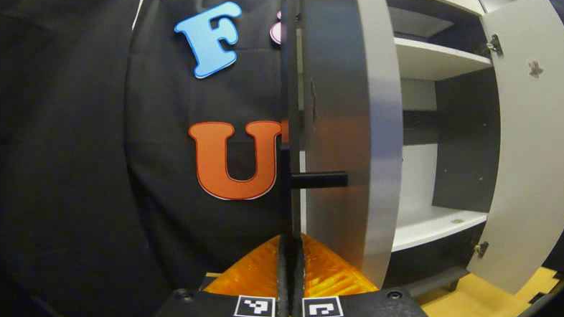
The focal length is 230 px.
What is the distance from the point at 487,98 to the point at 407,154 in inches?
12.24

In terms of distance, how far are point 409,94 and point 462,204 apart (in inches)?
16.34

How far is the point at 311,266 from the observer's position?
0.350 ft

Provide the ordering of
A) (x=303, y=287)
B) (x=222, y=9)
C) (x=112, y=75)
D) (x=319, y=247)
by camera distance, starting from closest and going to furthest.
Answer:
(x=303, y=287)
(x=319, y=247)
(x=112, y=75)
(x=222, y=9)

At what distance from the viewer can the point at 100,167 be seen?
547 mm

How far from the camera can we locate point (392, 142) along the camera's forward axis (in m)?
0.092

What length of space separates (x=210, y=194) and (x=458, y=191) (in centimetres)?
79.5

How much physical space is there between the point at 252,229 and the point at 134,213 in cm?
43.0

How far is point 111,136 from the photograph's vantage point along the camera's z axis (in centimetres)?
59.5

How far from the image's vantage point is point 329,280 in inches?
3.59

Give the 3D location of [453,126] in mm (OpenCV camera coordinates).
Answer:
(500, -93, 531)

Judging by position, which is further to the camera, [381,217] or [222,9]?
[222,9]

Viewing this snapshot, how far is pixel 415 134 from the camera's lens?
611mm

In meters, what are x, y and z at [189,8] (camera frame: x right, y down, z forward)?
(-0.395, -0.674, 0.685)

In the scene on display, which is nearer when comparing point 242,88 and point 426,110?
point 426,110

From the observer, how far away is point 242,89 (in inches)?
29.38

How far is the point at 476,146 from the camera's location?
1.442 ft

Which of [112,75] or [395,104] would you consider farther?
[112,75]

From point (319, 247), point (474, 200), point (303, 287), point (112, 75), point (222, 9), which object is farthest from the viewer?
point (222, 9)

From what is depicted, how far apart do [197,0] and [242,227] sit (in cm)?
103.3

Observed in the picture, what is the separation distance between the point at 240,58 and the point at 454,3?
0.705m

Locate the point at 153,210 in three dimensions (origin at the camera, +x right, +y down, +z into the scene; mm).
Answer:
(-472, 226, 732)

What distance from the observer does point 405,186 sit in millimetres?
636
